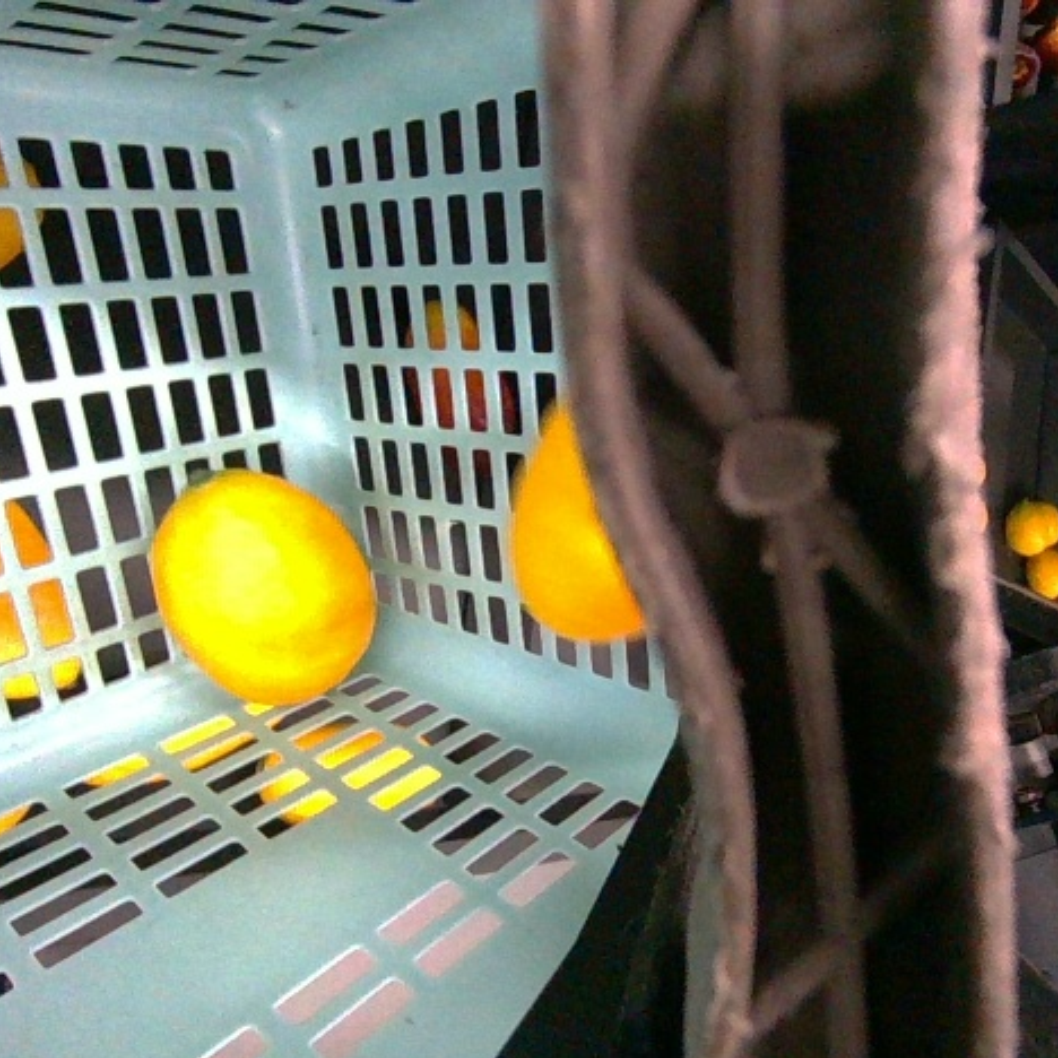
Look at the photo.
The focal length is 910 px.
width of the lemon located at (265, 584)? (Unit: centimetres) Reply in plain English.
To grasp the lemon located at (265, 584), the gripper must open about 8.0 centimetres.
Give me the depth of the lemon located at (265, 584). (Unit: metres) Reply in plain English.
In this image, the depth of the lemon located at (265, 584) is roughly 0.290 metres.
